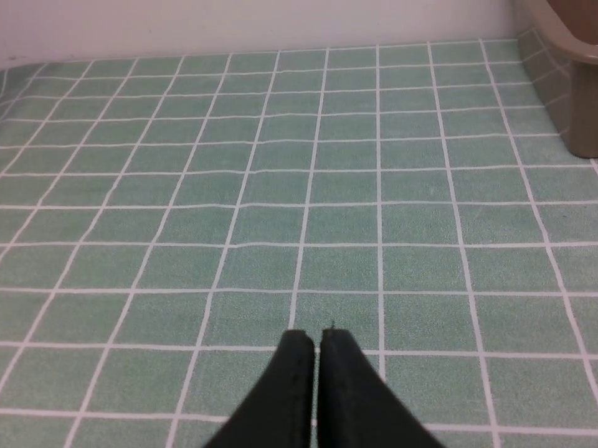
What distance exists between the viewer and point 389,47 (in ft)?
1.779

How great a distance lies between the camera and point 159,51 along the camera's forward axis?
57.6 cm

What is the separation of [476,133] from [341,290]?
185 mm

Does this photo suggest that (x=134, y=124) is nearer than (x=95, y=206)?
No

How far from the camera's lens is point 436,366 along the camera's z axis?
0.886 feet

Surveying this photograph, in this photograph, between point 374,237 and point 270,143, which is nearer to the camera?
point 374,237

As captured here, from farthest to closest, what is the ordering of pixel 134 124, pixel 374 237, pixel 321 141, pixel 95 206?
pixel 134 124 → pixel 321 141 → pixel 95 206 → pixel 374 237

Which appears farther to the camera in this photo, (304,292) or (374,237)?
(374,237)

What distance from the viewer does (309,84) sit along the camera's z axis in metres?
0.501

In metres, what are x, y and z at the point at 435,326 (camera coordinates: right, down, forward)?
(0.070, 0.053, 0.288)

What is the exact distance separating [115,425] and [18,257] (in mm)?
150

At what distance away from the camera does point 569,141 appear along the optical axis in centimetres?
38.3

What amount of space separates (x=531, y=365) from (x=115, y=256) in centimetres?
24.4

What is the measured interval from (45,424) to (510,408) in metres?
0.215

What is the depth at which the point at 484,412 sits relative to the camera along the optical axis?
25.0 centimetres

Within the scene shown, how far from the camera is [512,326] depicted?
283 millimetres

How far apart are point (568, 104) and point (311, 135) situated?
18.0cm

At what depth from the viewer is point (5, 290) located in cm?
33.6

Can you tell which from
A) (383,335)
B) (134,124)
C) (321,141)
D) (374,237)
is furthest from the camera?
(134,124)

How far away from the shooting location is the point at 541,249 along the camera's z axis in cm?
32.2

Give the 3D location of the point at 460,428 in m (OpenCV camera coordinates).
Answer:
(0.071, 0.090, 0.246)

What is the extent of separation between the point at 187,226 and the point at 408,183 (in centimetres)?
15.1

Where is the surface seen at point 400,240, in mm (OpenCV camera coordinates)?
(62, 10, 339)
